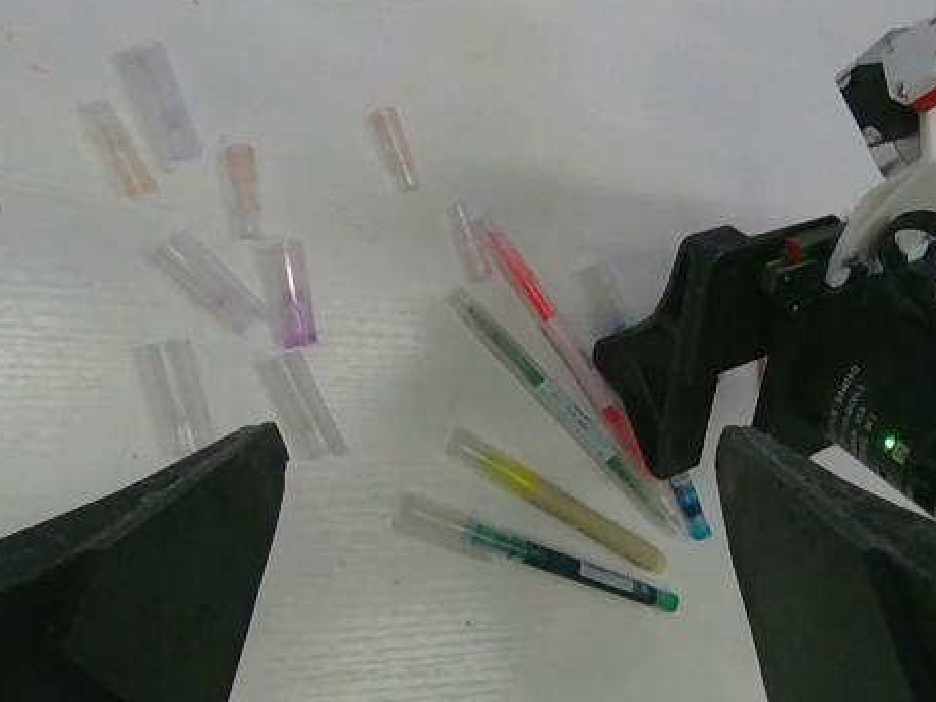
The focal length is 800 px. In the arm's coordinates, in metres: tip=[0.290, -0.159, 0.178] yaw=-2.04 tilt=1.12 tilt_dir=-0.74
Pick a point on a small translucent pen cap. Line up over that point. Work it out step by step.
Small translucent pen cap: pixel (184, 257)
Where the gripper would land: (294, 462)
Gap right in the image ~ -0.043 m
Gap up in the image ~ 0.071 m
Image right, in the arm's axes = (cos(yaw), sin(yaw)) = (cos(-2.04), sin(-2.04)) = (-0.452, -0.892)
Image up, in the arm's axes = (-sin(yaw), cos(yaw)) = (0.892, -0.452)
Move = gap right * image right + gap up * image up = -0.043 * (-0.452, -0.892) + 0.071 * (0.892, -0.452) = (0.083, 0.006) m
Target = tip + move = (0.290, -0.159) + (0.083, 0.006) = (0.373, -0.153) m
Distance to move = sqrt(0.083**2 + 0.006**2) = 0.083 m
Lined up to begin with (within 0.02 m)? 0.083 >= 0.02, so no
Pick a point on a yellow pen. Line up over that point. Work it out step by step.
Yellow pen: pixel (509, 475)
Where the gripper would land: (294, 462)
Gap right in the image ~ 0.088 m
Gap up in the image ~ -0.005 m
Image right, in the arm's axes = (cos(yaw), sin(yaw)) = (cos(-2.04), sin(-2.04)) = (-0.452, -0.892)
Image up, in the arm's axes = (-sin(yaw), cos(yaw)) = (0.892, -0.452)
Move = gap right * image right + gap up * image up = 0.088 * (-0.452, -0.892) + (-0.005) * (0.892, -0.452) = (-0.044, -0.076) m
Target = tip + move = (0.290, -0.159) + (-0.044, -0.076) = (0.246, -0.235) m
Distance to move = sqrt((-0.044)**2 + (-0.076)**2) = 0.088 m
Lined up to begin with (within 0.02 m)? 0.088 >= 0.02, so no
